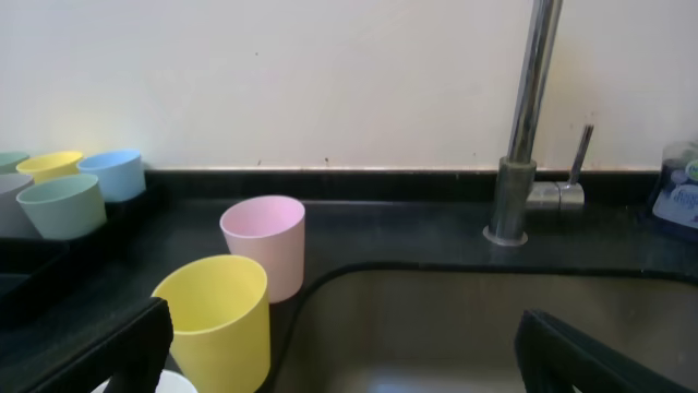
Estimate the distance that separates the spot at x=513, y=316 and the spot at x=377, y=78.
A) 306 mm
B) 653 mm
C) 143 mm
A
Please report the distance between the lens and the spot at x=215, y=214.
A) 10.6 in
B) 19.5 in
B
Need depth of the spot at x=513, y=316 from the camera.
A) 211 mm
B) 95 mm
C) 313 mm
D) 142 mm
C
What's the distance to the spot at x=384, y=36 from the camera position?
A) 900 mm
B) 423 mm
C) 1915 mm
B
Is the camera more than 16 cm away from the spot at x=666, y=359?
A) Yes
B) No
A
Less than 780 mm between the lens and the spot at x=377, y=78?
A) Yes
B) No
A
